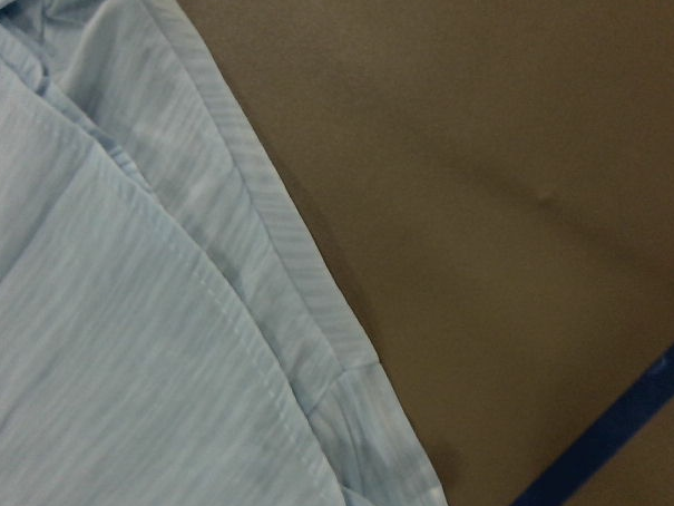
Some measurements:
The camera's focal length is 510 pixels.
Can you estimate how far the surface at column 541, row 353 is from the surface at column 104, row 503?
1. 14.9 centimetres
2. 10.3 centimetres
1
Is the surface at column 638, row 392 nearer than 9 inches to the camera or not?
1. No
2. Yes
2
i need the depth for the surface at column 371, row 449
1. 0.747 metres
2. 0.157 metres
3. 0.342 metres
2
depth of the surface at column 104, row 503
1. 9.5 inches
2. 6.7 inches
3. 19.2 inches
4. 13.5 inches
2
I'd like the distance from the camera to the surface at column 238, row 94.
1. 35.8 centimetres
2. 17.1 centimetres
2
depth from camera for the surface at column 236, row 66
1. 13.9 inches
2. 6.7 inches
2
